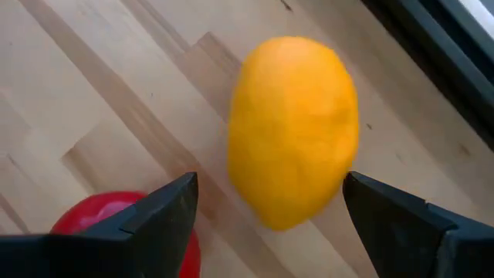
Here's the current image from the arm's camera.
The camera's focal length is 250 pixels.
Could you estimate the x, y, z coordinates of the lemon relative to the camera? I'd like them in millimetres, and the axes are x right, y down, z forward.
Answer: 15, -4, 96
